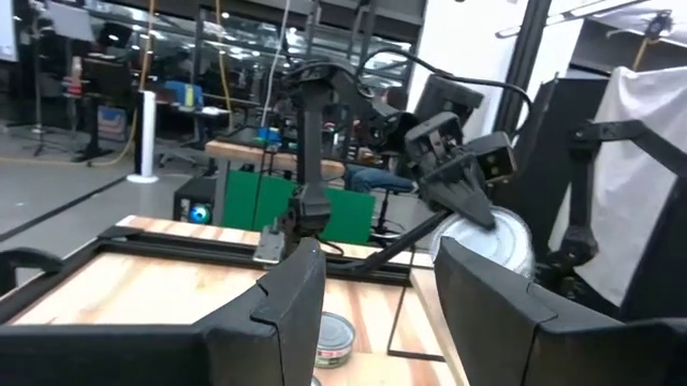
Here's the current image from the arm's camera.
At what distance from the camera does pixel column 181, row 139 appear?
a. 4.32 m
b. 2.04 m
a
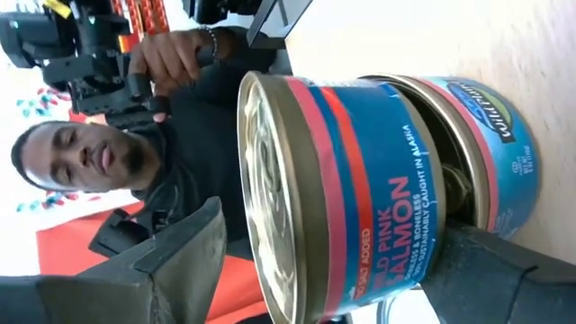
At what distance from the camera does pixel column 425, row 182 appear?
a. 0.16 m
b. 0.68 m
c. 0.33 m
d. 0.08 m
d
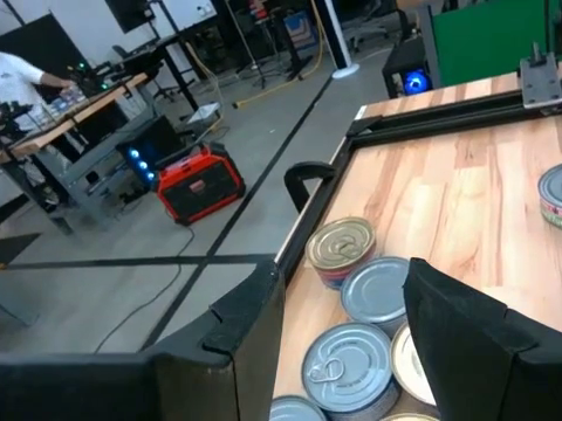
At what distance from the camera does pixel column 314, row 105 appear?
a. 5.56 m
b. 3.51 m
b
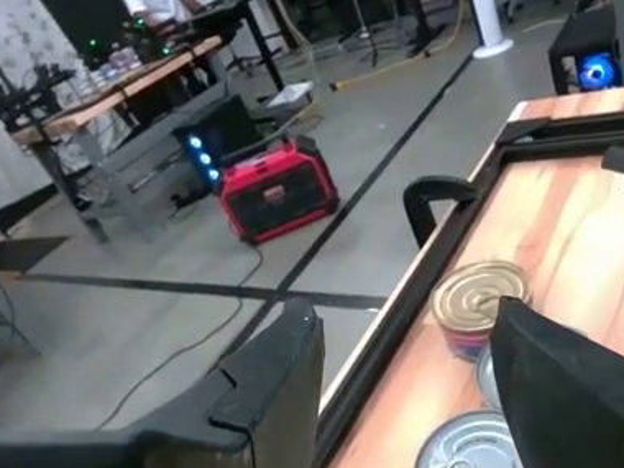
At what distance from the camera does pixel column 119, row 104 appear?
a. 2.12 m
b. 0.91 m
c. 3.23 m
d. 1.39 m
c
